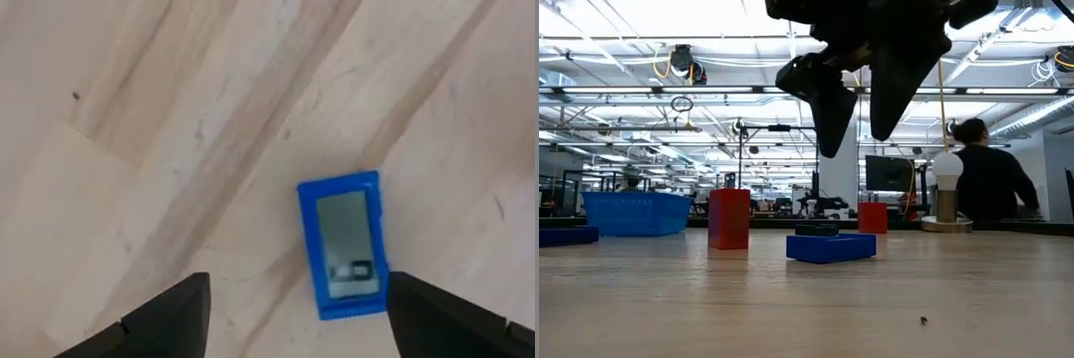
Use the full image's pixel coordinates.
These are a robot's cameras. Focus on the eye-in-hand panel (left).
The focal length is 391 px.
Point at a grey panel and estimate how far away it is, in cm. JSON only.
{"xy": [346, 262], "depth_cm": 17.3}
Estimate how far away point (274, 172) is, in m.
0.176
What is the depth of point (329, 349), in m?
0.186
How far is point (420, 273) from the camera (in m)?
0.178
